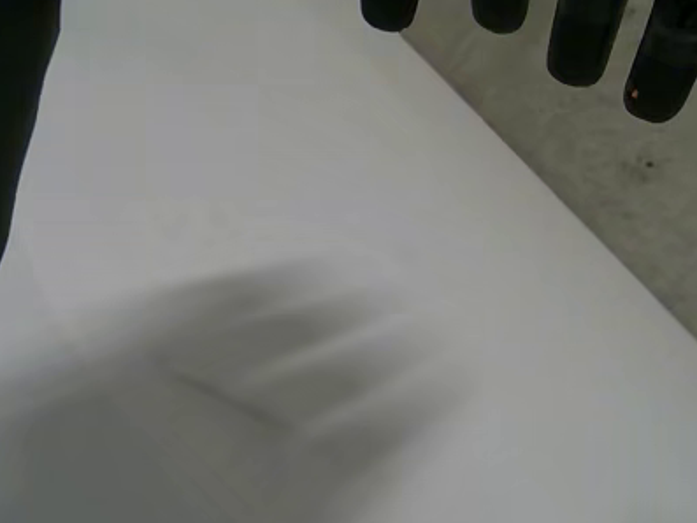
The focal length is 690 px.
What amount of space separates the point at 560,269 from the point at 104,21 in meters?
0.33

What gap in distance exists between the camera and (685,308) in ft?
1.99

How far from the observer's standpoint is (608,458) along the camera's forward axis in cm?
33.1

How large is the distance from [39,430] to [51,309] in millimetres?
40

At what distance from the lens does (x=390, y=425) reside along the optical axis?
0.25 m

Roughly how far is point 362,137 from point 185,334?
24.1 centimetres

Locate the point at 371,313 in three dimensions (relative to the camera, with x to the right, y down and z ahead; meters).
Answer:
(0.010, 0.022, 0.295)

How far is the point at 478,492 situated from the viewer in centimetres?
25.2

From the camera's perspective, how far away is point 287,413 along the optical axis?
223mm

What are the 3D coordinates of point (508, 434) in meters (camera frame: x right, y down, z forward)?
(0.068, 0.074, 0.293)

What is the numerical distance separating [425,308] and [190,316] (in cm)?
13.1

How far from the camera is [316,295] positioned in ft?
0.91

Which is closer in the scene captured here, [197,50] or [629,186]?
[197,50]

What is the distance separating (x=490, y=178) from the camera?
54.8 cm

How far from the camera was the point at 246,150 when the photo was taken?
0.33 meters

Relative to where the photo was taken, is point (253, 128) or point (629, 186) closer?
point (253, 128)

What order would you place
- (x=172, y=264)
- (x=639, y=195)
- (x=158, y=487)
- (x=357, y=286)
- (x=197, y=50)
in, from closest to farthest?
(x=158, y=487) < (x=172, y=264) < (x=357, y=286) < (x=197, y=50) < (x=639, y=195)

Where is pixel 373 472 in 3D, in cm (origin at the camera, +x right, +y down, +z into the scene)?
(0.8, 7.0, 22.8)

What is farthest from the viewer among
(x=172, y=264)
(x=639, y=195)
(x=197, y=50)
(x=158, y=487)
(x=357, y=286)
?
(x=639, y=195)

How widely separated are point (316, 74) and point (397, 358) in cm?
24.5

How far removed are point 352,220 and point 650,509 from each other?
0.20 m

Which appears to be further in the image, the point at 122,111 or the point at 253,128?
the point at 253,128

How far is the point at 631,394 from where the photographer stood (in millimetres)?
408
